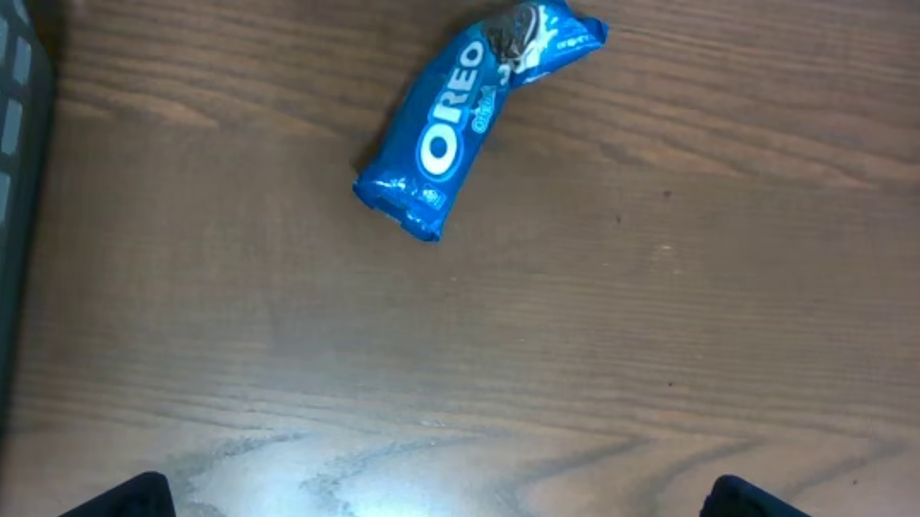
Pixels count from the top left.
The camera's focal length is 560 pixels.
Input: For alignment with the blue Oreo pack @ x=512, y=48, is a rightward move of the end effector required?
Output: yes
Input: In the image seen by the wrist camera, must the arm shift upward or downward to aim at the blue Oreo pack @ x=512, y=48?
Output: up
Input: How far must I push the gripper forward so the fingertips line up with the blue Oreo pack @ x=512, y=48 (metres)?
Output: ~0.280m
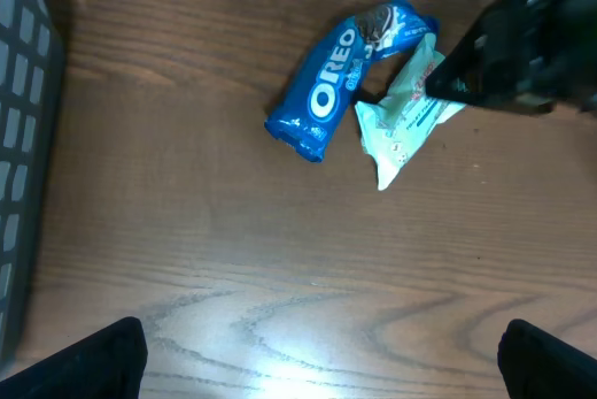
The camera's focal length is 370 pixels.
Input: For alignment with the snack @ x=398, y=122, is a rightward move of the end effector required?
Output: yes
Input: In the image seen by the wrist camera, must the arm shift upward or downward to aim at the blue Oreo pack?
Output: up
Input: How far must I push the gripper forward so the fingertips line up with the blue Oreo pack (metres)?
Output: ~0.281m
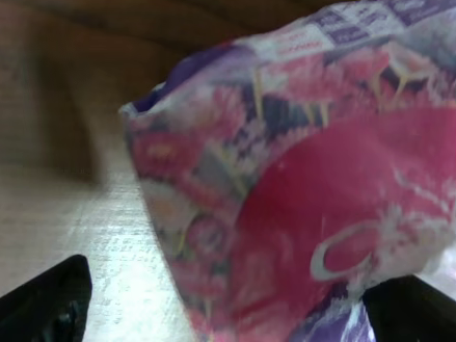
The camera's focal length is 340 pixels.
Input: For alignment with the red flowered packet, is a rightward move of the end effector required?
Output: yes
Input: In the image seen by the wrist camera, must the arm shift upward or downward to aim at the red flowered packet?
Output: up
